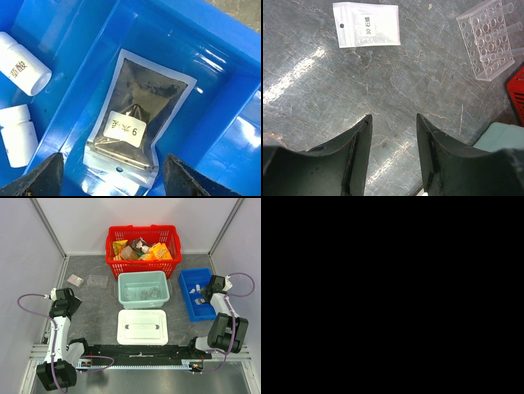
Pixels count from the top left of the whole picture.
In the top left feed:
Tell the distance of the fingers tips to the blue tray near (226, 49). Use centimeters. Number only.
8.0
